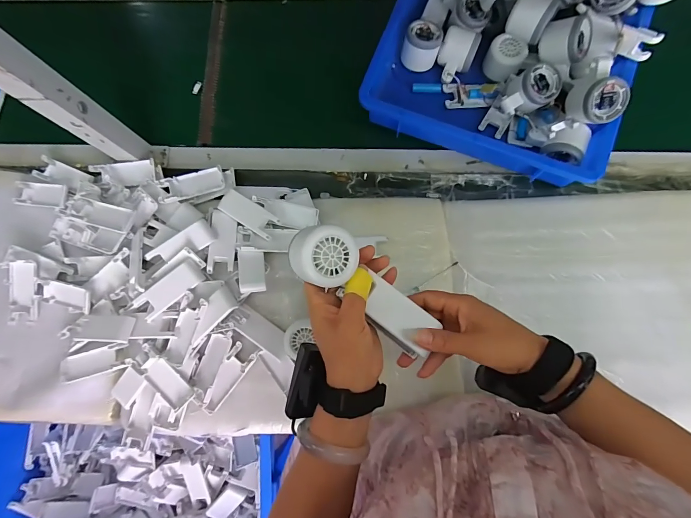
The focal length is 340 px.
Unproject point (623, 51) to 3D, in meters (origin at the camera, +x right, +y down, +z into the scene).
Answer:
(0.397, -0.297, 0.490)

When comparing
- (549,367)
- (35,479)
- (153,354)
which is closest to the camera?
(549,367)

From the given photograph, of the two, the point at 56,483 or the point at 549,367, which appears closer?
the point at 549,367

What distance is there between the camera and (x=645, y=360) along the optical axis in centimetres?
49.9

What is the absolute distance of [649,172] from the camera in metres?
0.536

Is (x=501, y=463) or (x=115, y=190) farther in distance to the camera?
(x=115, y=190)

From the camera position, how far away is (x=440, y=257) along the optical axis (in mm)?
532

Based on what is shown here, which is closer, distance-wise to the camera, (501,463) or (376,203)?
(501,463)

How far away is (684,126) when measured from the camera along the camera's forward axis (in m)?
0.680

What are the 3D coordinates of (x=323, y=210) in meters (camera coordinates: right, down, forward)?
(-0.035, -0.079, 0.559)

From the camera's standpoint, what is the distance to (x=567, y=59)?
1.643 ft

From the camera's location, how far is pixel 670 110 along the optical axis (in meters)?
0.697

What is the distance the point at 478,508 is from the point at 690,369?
473mm

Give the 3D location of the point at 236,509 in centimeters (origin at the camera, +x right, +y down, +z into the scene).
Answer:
(-19.5, 45.1, 61.7)

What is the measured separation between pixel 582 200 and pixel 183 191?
2.050 ft

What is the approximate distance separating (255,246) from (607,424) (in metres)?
0.457

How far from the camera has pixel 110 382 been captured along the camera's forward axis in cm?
52.6

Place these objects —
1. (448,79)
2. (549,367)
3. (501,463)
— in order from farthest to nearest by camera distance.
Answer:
(448,79) > (549,367) > (501,463)

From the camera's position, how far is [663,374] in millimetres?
494

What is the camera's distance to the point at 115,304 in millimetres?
527

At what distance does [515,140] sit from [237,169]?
45.2 cm

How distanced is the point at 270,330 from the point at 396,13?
1.731 feet

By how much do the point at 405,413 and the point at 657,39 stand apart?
0.605 metres
